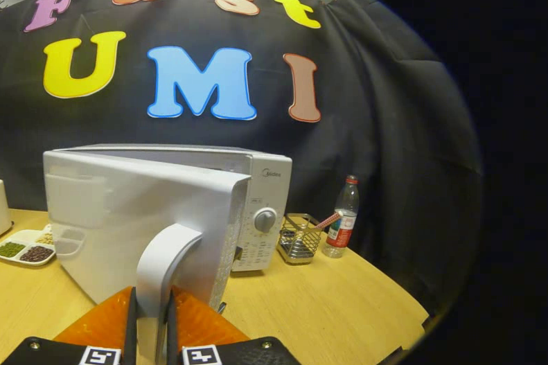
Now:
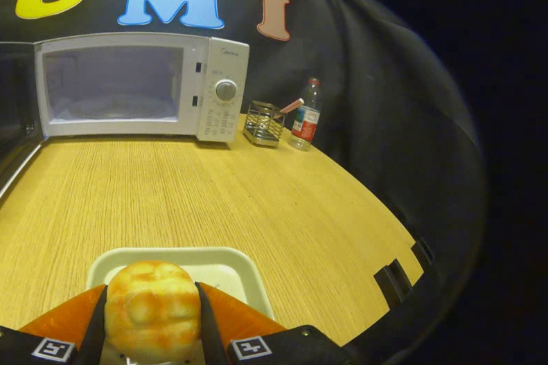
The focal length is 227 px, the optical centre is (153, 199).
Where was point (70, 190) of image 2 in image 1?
hidden
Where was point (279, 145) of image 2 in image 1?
[314, 259]
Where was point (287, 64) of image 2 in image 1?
[318, 150]
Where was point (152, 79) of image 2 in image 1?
hidden
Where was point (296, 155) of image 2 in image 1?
[330, 267]
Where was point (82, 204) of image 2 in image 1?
hidden
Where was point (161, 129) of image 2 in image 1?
hidden
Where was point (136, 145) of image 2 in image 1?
hidden
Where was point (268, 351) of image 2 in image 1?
on the gripper
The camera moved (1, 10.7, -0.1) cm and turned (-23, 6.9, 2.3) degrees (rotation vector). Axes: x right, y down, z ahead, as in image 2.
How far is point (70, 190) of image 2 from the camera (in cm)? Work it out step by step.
Match in image 1: hidden, so can't triangulate
Depth by eye ≈ 30.0 cm
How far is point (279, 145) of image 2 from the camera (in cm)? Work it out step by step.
Match in image 1: (314, 259)
Lens distortion: too large to triangulate
Depth by eye ≈ 47.1 cm
